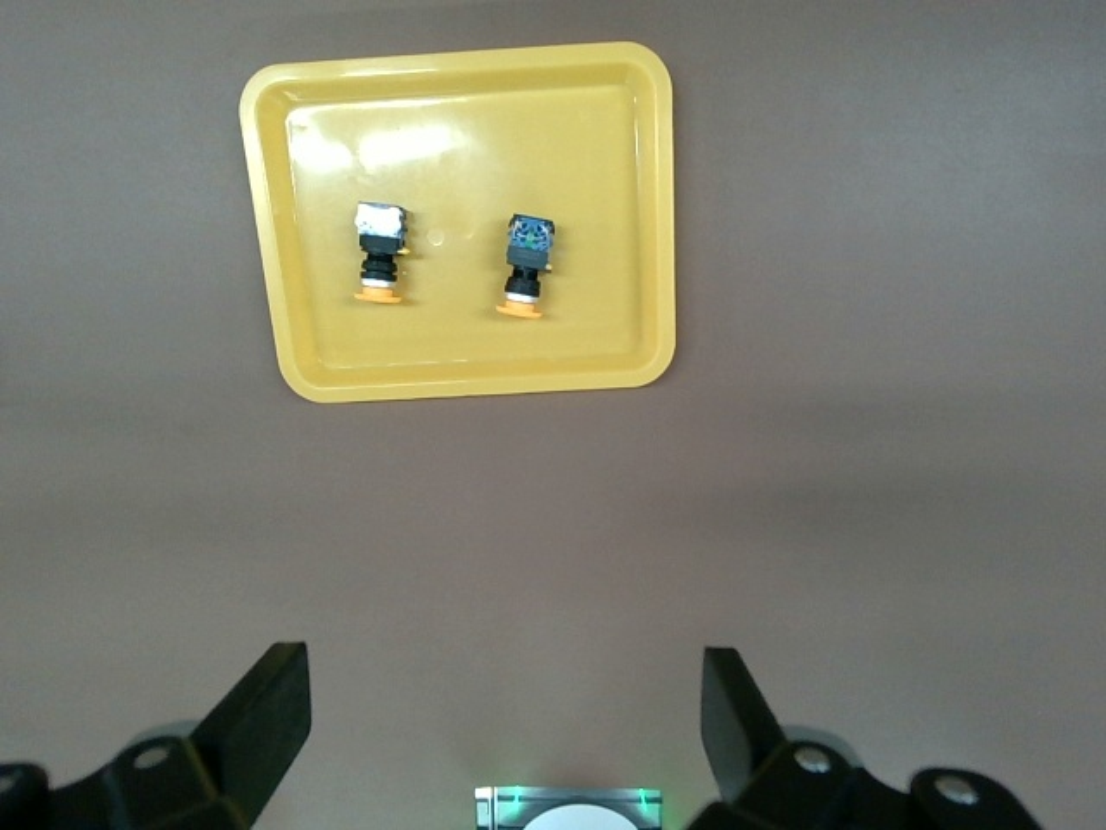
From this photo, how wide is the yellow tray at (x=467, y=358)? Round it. 0.34 m
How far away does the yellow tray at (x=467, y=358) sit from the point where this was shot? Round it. 0.59 m
